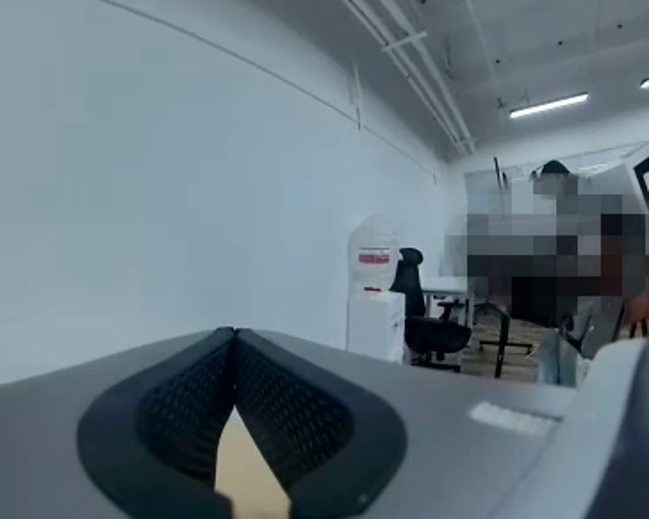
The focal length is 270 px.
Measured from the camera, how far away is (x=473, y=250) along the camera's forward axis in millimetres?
4036

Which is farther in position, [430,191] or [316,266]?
[430,191]

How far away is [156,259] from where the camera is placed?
777 millimetres

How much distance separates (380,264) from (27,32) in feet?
6.64

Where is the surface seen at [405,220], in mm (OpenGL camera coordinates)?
(819, 373, -2795)

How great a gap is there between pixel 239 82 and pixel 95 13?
702 mm

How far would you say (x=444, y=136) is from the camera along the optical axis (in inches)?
191.06

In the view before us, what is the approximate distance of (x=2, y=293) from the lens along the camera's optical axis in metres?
0.39

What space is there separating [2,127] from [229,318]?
1046mm

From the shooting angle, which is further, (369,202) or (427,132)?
(427,132)

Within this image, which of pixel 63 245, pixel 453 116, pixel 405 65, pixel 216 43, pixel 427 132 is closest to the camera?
pixel 63 245

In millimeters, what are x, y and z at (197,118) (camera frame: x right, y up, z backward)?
(-475, 552, -871)

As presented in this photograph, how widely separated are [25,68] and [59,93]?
0.470 ft

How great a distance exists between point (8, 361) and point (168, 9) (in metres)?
1.45

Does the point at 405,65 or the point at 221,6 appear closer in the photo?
the point at 221,6

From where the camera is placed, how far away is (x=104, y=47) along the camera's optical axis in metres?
0.52

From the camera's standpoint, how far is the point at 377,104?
7.823 feet

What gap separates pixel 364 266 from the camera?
70.22 inches

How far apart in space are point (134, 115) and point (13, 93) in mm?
409

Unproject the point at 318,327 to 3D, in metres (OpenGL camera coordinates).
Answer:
(-0.027, -0.384, -1.576)

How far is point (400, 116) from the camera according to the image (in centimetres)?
294.3

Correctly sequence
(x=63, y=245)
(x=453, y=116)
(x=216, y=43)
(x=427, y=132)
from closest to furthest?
(x=63, y=245) < (x=216, y=43) < (x=453, y=116) < (x=427, y=132)

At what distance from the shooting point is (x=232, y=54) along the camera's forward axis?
99.7 cm
